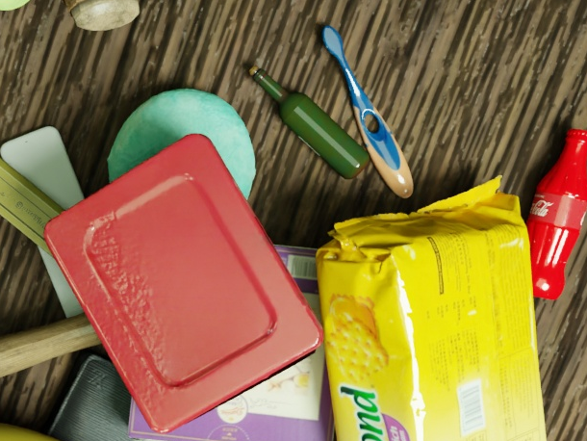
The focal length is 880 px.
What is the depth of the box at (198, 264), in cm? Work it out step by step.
Edge pixels: (119, 177), (244, 391)
Physical size: about 15.9 cm
Apparent size = sqrt((244 - 119)^2 + (391 - 177)^2) = 248 px
Depth = focal length * physical size / apparent size = 880 * 15.9 / 248 = 56.4 cm
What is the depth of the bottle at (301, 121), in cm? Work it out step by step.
Edge pixels: (249, 66), (361, 171)
Physical size: about 10.8 cm
Apparent size = sqrt((361 - 249)^2 + (171 - 66)^2) = 154 px
Depth = focal length * physical size / apparent size = 880 * 10.8 / 154 = 61.7 cm
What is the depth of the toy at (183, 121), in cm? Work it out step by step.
Edge pixels: (107, 157), (255, 157)
Physical size: about 10.5 cm
Apparent size = 255 - 107 = 148 px
Depth = focal length * physical size / apparent size = 880 * 10.5 / 148 = 62.4 cm
